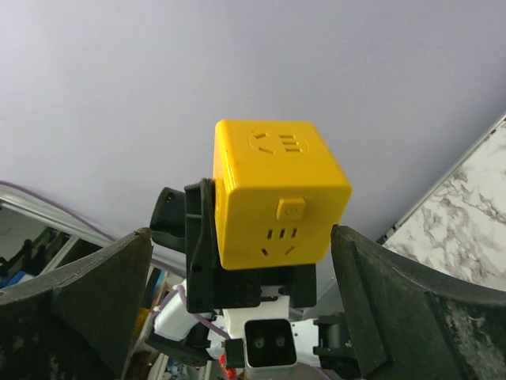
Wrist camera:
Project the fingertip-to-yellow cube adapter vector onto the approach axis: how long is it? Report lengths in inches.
0.3
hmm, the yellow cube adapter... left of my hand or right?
right
